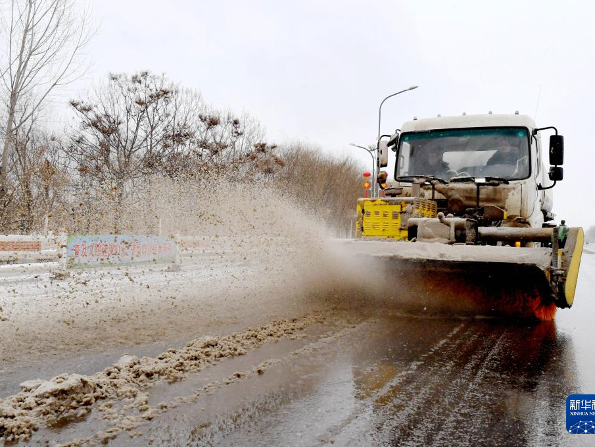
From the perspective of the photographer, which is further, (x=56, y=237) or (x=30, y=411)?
(x=56, y=237)

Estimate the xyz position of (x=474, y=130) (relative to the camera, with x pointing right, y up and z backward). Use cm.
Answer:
(266, 141, -736)

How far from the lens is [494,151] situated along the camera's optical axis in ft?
23.7

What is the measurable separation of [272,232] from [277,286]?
1435 millimetres

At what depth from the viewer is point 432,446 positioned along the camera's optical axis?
8.72 ft

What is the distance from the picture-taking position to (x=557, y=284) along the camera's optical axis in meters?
5.37

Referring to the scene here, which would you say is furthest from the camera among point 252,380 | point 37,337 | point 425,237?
point 425,237

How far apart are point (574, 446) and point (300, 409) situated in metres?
1.58

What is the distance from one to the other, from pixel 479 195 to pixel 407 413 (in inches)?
181

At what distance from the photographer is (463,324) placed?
594 centimetres

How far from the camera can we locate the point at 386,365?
4160 mm

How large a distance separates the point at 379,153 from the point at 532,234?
290 cm

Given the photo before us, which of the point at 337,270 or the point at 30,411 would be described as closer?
the point at 30,411

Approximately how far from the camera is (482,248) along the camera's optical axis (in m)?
5.62

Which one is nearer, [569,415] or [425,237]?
[569,415]

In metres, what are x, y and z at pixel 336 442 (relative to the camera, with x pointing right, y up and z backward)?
(0.21, -1.21, -2.67)

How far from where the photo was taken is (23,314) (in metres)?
6.34

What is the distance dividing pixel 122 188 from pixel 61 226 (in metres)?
2.94

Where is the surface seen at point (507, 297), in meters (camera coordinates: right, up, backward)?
(2.77, -0.97, -6.46)

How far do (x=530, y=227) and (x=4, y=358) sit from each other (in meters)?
6.63

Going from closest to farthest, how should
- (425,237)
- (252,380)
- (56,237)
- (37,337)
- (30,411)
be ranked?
(30,411) < (252,380) < (37,337) < (425,237) < (56,237)

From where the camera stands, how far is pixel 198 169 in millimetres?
20499

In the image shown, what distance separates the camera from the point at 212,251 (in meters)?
14.9
